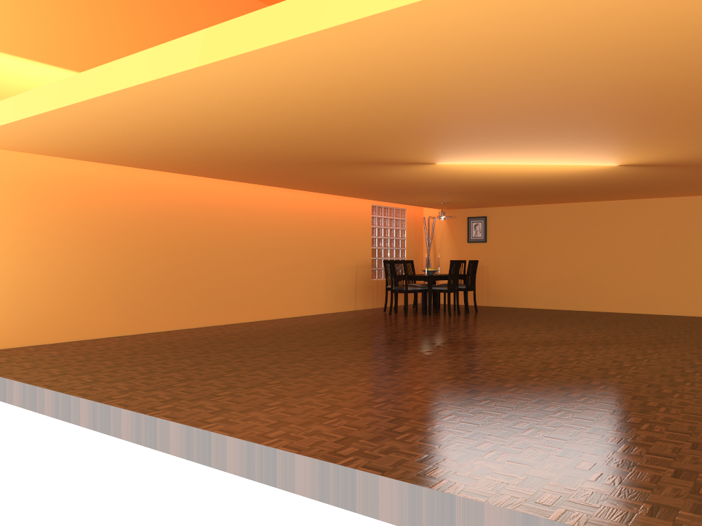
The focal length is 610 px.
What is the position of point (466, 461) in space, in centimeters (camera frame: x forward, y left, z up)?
(241, -46, -79)

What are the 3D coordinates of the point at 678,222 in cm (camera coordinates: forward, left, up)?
(878, -473, 59)

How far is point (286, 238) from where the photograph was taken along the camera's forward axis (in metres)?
8.38

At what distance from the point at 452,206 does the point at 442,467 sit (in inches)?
327

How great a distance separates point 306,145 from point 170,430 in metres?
2.61

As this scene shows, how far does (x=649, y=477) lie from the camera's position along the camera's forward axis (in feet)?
7.35

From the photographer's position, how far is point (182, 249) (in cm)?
700

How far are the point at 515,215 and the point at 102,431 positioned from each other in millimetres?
8214

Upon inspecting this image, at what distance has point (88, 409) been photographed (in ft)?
11.4

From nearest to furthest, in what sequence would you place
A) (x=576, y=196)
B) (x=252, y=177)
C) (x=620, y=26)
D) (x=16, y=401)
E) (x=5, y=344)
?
(x=620, y=26) → (x=16, y=401) → (x=5, y=344) → (x=252, y=177) → (x=576, y=196)

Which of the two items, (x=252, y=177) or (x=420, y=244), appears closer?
(x=252, y=177)

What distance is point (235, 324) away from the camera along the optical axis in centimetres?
748

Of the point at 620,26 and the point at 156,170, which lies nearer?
the point at 620,26

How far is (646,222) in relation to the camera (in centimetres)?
903

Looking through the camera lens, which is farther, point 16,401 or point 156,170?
point 156,170

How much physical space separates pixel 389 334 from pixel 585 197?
418 cm

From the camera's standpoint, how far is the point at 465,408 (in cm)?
327

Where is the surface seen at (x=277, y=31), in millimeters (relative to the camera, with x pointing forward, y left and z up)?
(2562, 311, 978)

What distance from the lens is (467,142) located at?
4.70 metres

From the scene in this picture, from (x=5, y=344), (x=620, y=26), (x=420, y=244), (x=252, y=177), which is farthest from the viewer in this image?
(x=420, y=244)

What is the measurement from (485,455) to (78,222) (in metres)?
4.92

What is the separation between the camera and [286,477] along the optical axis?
2.54 meters

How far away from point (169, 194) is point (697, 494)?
5.97m
